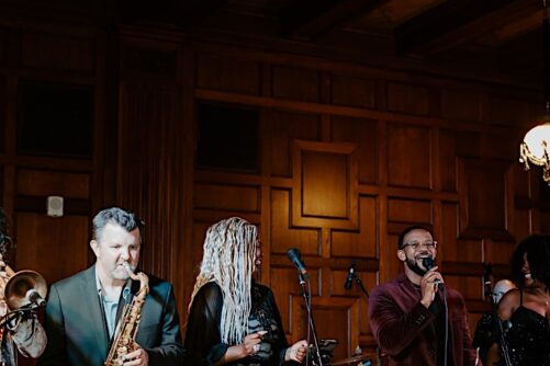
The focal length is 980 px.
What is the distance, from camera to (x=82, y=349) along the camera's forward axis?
3.71m

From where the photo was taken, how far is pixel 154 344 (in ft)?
12.5

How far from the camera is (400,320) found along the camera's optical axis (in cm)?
416

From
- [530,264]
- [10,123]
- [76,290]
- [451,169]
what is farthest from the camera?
[451,169]

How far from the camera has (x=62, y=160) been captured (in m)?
7.10

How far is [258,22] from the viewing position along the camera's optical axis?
7.71 meters

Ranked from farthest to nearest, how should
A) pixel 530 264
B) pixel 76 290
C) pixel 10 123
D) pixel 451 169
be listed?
pixel 451 169
pixel 10 123
pixel 530 264
pixel 76 290

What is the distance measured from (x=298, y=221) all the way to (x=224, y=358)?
12.4 ft

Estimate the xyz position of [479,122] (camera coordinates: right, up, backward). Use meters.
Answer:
(1.76, 0.53, -8.41)

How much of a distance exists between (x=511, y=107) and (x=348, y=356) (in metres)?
2.75

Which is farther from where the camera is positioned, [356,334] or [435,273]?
[356,334]

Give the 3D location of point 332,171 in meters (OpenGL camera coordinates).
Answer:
(0.46, 0.09, -7.84)

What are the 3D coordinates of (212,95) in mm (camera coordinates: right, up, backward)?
(-465, 653, -7527)

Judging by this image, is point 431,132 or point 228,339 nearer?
point 228,339

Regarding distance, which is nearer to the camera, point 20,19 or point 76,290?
point 76,290

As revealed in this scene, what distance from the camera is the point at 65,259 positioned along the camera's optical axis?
22.9 ft

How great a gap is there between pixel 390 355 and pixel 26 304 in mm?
1562

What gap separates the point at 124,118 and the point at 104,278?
3.49 meters

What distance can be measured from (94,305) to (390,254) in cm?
447

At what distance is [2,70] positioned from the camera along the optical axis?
703 centimetres

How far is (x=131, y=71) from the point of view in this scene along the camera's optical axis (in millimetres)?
7207

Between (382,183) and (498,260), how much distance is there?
126 cm

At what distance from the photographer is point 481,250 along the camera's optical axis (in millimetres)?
8203
